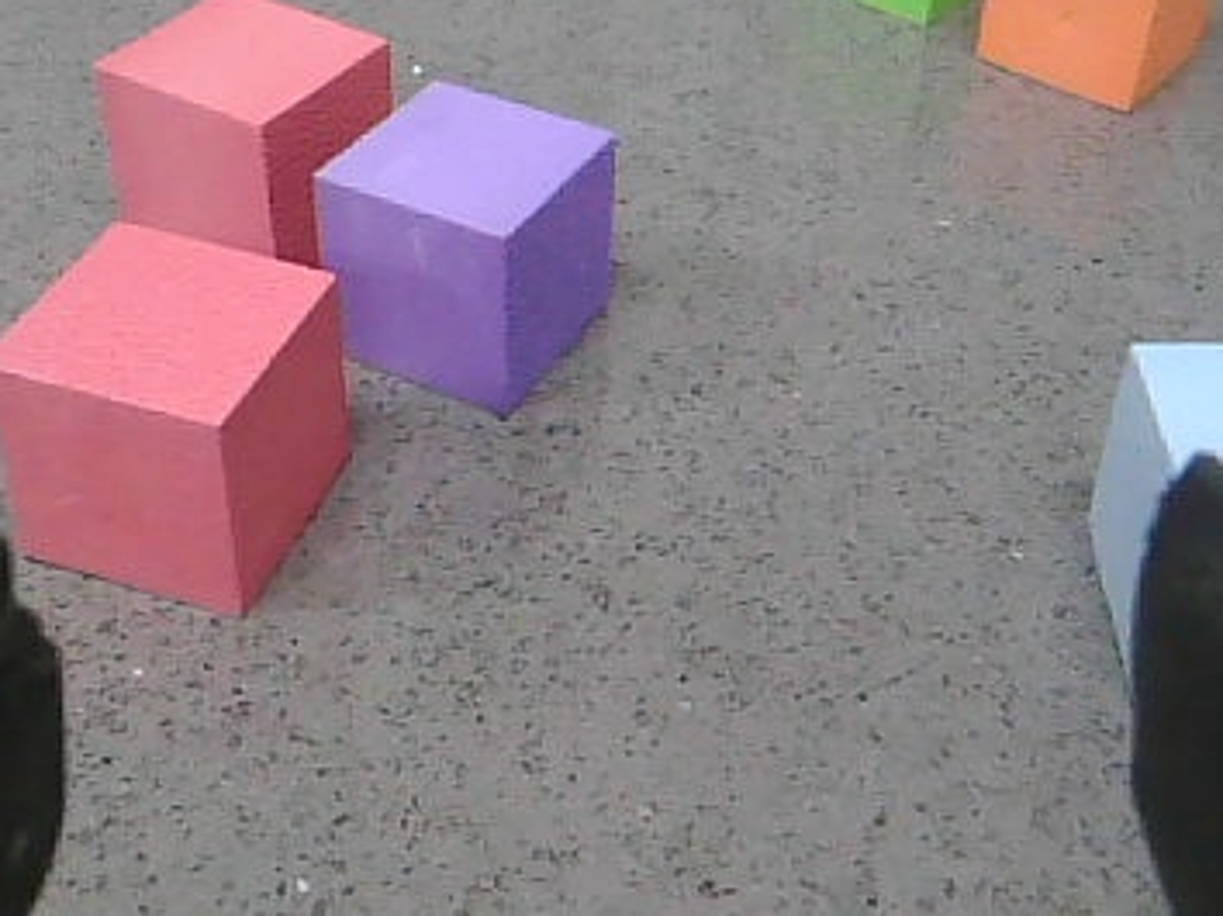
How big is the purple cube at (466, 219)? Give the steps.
Physical size ≈ 8.1 cm
Endpoints: (417, 380), (503, 103)
Size in pixels = sqrt((503 - 417)^2 + (380 - 103)^2) = 290 px
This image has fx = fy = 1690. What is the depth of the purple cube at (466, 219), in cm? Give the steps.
Distance from the camera = focal length * physical size / size in pixels = 1690 * 8.1 / 290 = 47.2 cm
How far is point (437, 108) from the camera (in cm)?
47.6
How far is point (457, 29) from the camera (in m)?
0.64
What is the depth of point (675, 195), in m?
0.56
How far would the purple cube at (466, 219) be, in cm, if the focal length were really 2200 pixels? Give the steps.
Distance from the camera = focal length * physical size / size in pixels = 2200 * 8.1 / 290 = 61.4 cm
